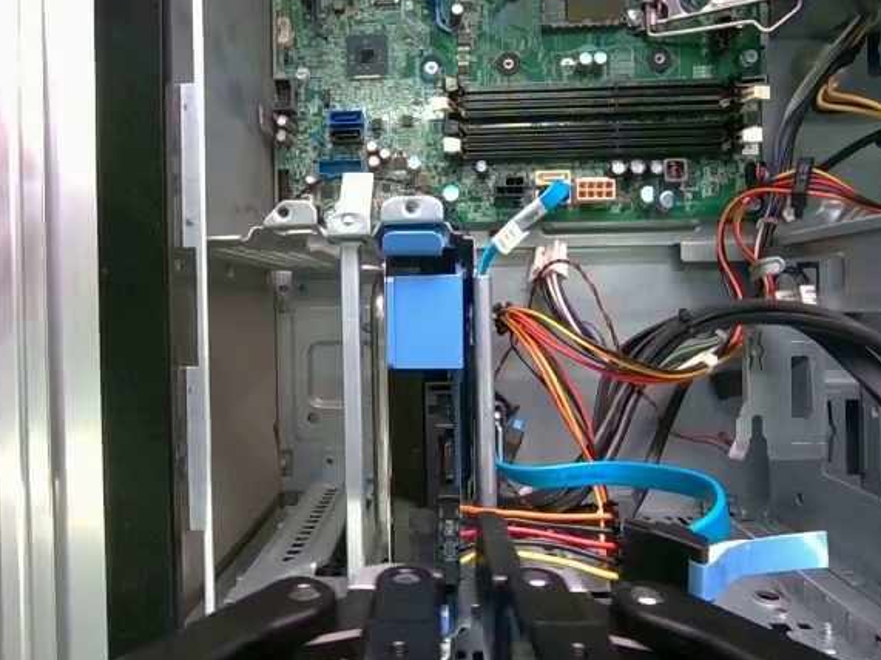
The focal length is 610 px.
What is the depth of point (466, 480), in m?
0.179
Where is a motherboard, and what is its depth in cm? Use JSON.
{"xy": [479, 65], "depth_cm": 31.1}
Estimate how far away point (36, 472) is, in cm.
34.4
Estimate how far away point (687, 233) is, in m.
0.314
